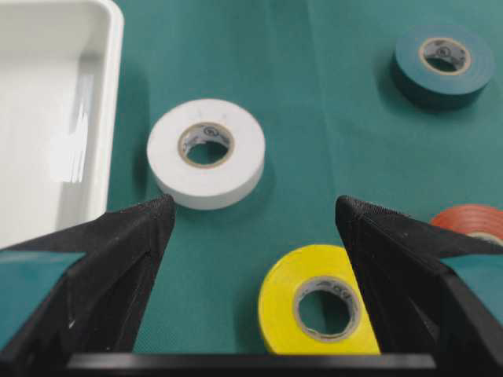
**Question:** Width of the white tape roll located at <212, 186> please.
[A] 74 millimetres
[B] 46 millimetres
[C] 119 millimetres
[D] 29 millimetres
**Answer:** A

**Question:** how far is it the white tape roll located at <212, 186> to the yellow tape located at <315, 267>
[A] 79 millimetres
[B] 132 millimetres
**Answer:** A

